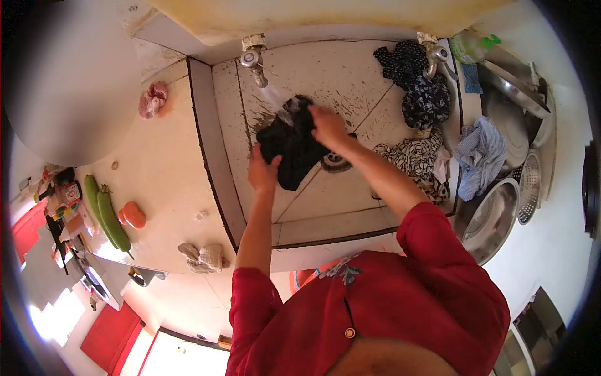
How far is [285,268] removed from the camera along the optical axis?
54.7 centimetres

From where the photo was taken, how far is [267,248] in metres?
0.406

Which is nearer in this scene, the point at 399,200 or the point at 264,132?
the point at 399,200

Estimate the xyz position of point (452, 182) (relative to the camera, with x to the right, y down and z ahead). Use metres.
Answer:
(0.459, -0.023, 0.476)

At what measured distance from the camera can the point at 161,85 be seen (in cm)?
32.3

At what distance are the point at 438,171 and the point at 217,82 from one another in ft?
2.337

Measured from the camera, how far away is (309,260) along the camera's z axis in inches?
20.81

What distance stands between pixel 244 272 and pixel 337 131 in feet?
1.162

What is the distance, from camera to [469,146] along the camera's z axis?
0.364 meters

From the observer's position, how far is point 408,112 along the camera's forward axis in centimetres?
44.5

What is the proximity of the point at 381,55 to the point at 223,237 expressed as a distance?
2.245ft

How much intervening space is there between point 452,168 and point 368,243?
0.357m

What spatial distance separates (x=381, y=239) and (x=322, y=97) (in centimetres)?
41.9

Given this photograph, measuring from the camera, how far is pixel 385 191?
1.094ft

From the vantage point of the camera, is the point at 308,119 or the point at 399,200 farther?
the point at 308,119

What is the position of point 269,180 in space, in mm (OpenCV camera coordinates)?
(-89, -24, 465)

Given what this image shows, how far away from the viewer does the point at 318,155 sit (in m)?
0.558

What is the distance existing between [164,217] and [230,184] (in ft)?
0.793

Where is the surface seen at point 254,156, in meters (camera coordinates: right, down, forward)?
(-0.134, -0.086, 0.483)

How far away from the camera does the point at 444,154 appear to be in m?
0.457
